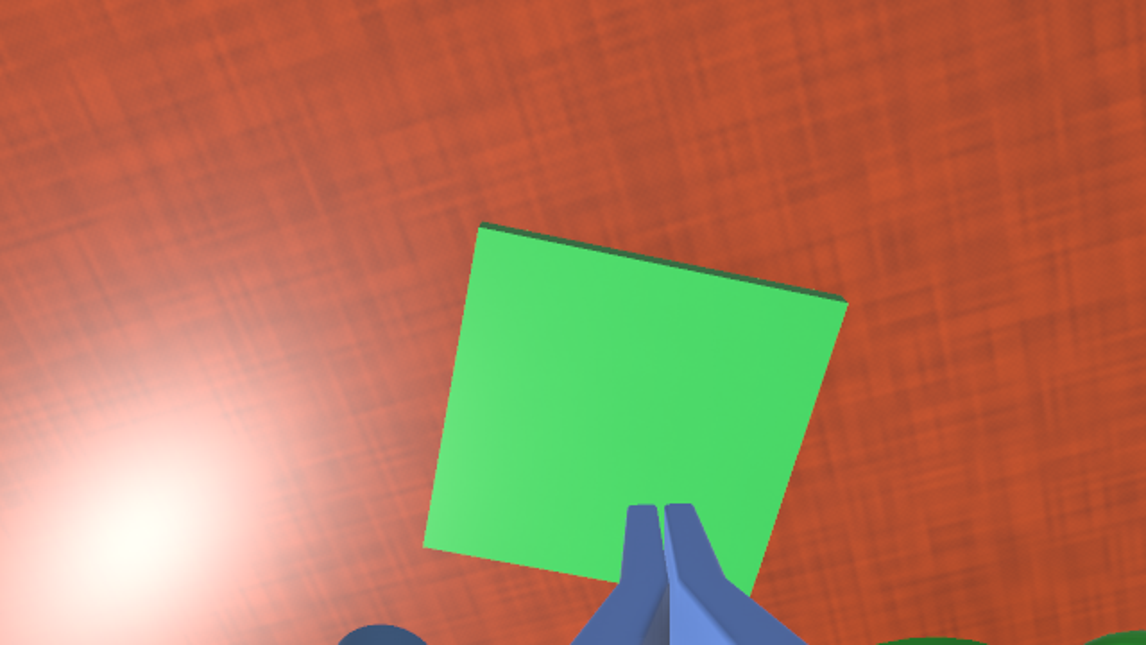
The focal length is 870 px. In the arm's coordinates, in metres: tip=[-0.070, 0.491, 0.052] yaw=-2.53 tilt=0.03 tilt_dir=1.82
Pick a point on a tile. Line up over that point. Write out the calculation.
Tile: at (622, 404)
Where the gripper would land: (645, 442)
Error right in the image ≈ -0.004 m
Error up in the image ≈ 0.009 m
Image right, in the arm's axes = (cos(yaw), sin(yaw)) = (cos(-2.53), sin(-2.53)) = (-0.819, -0.574)
Image up, in the arm's axes = (-sin(yaw), cos(yaw)) = (0.574, -0.819)
Move = error right * image right + error up * image up = -0.004 * (-0.819, -0.574) + 0.009 * (0.574, -0.819) = (0.008, -0.005) m
New position = tip + move = (-0.070, 0.491) + (0.008, -0.005) = (-0.062, 0.486) m
Distance to move = sqrt(0.008^2 + (-0.005)^2) = 0.009 m
Lined up to begin with (within 0.02 m)? 0.009 < 0.02, so yes
